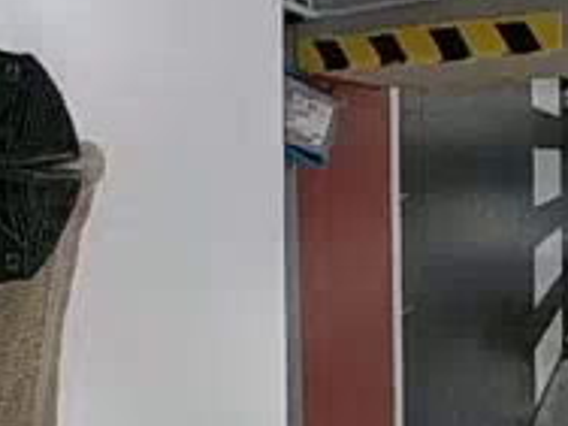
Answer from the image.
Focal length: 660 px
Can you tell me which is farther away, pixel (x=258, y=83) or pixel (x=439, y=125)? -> pixel (x=439, y=125)
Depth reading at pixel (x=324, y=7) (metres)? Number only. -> 1.96
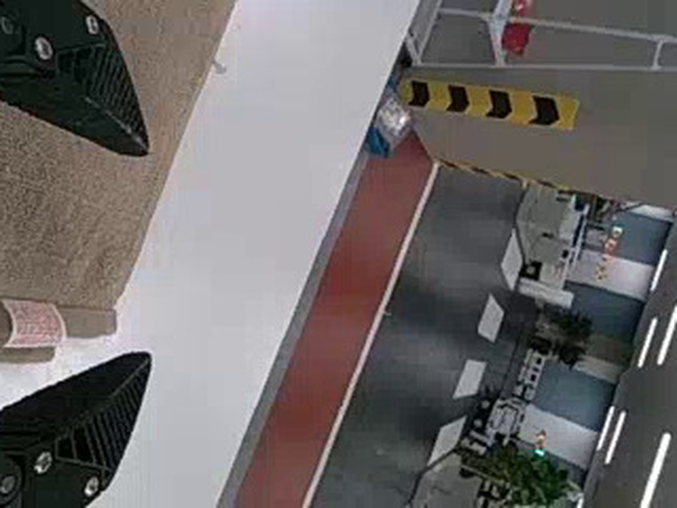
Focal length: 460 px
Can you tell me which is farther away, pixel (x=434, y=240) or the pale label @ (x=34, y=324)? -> pixel (x=434, y=240)
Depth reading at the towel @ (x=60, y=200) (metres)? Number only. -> 0.21
